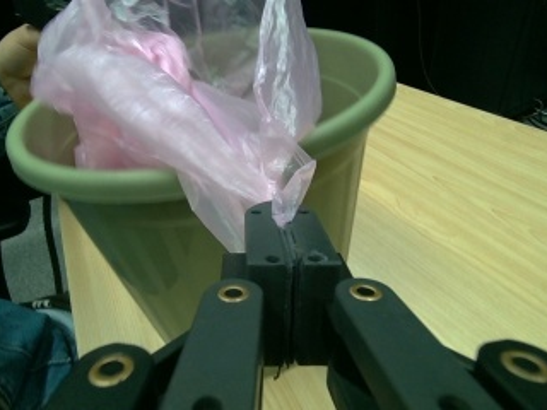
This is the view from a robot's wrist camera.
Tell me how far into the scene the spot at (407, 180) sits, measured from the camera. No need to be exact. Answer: Somewhere near 45 cm.
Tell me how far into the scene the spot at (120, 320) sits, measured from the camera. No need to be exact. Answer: Somewhere near 32 cm.
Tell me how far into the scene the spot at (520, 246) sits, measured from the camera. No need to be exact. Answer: Somewhere near 35 cm.
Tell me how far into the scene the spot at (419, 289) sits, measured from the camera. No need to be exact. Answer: Somewhere near 33 cm.
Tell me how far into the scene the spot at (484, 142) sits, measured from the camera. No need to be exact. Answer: Somewhere near 50 cm.
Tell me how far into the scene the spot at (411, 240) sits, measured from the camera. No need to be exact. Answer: Somewhere near 37 cm.
